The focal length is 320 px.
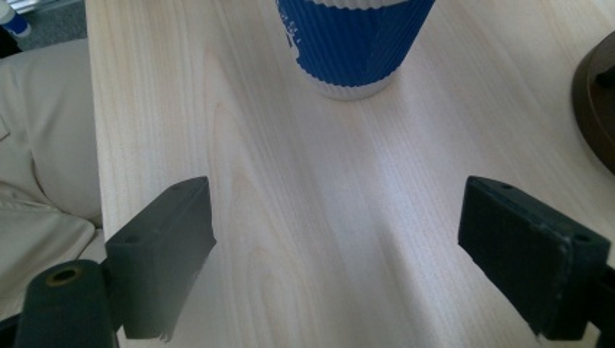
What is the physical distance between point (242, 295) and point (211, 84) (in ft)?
0.373

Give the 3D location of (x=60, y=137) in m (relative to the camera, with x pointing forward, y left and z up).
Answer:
(0.260, 0.205, 0.030)

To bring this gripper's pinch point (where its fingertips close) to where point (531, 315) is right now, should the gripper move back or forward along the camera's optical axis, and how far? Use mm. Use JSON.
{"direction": "back", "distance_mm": 42}

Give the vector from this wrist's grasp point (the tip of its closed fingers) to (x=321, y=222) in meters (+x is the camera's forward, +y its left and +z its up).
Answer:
(0.037, 0.002, -0.017)

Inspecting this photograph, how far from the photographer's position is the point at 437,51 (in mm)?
176

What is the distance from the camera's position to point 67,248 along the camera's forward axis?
26.0 centimetres

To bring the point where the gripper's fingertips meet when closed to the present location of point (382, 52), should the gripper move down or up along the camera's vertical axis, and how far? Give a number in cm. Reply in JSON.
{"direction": "up", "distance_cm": 5.7}

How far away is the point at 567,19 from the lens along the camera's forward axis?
178 millimetres

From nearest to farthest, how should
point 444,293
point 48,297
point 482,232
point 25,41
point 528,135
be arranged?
point 48,297, point 482,232, point 444,293, point 528,135, point 25,41

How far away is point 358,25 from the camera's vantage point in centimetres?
11.3

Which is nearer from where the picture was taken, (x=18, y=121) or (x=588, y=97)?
(x=588, y=97)

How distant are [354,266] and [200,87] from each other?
0.127m

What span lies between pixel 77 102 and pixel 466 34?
297mm

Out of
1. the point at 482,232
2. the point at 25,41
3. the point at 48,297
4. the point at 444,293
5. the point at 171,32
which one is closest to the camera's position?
the point at 48,297

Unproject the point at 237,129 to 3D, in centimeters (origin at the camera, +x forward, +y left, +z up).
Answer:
(16.7, 3.7, 2.3)

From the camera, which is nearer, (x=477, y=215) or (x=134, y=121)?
(x=477, y=215)

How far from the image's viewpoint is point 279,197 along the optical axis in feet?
0.505

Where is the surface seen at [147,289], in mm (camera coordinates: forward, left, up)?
(65, 33, -24)

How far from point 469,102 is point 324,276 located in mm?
117

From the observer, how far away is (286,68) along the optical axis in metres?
0.178

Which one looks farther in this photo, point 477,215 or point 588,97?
point 588,97

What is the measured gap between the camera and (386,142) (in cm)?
16.0

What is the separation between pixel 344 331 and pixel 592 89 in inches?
6.44

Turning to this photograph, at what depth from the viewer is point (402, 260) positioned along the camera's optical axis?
0.141 meters

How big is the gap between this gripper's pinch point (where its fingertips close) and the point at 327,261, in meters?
0.045

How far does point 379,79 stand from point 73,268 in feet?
0.455

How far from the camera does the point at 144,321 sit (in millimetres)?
68
